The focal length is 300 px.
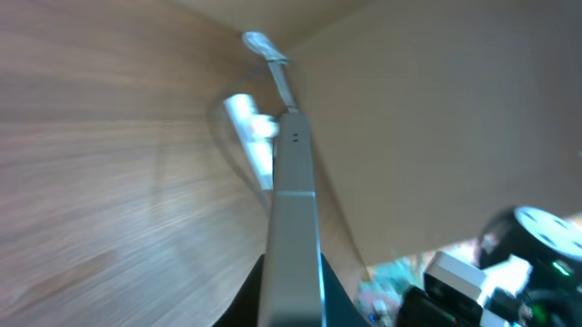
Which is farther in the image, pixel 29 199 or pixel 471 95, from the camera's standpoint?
pixel 471 95

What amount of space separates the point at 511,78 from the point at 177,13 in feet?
2.658

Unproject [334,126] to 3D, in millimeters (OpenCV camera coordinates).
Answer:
(139, -122, 964)

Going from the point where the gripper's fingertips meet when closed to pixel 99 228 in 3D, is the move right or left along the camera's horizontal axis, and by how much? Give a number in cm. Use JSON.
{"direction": "left", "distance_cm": 19.4}

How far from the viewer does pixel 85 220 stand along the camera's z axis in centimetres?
28.8

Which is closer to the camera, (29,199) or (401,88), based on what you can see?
(29,199)

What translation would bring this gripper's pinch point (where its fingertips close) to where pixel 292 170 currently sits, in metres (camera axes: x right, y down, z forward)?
(0.001, -0.032, 0.003)

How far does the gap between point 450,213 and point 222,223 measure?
713mm

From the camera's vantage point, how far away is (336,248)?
83.4 cm

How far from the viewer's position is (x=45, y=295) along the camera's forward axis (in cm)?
24.3

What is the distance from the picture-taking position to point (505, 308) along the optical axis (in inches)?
8.06

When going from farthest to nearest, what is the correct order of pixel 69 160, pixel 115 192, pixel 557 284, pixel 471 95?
1. pixel 471 95
2. pixel 115 192
3. pixel 69 160
4. pixel 557 284

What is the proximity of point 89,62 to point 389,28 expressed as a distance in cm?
77.5

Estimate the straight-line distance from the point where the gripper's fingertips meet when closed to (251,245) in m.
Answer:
0.425

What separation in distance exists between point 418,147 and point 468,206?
0.221 m

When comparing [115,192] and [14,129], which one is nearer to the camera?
[14,129]

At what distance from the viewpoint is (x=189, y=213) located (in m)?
0.407

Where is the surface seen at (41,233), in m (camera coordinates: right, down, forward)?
(-0.218, 0.061, 0.254)

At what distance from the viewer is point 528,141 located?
30.14 inches

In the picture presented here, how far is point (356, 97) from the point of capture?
921mm

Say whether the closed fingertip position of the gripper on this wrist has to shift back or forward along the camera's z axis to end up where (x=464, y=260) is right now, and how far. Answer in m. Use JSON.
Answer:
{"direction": "forward", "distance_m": 0.133}

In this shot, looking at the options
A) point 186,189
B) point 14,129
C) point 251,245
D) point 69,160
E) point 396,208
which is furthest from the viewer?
point 396,208

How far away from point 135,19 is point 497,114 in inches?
33.95

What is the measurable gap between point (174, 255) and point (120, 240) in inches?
2.77

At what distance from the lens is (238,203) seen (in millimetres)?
511

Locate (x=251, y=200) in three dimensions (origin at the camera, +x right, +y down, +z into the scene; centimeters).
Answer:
(-7.5, 6.7, 54.8)

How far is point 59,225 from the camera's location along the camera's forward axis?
26.8 centimetres
